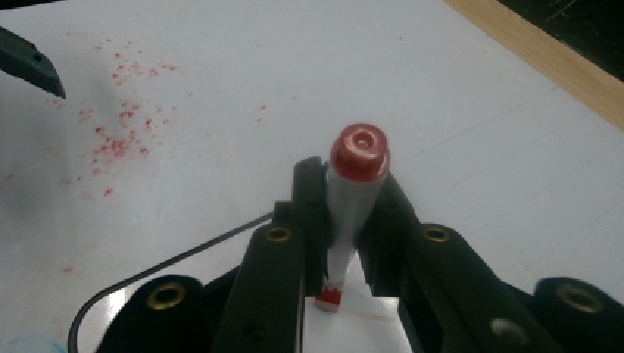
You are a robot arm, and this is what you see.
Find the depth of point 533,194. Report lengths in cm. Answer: 20 cm
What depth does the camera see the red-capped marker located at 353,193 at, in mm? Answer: 75 mm
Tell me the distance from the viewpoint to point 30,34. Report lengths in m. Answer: 0.25 m
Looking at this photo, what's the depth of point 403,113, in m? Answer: 0.23 m
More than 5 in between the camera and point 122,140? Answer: Yes
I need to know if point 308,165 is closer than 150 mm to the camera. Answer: Yes
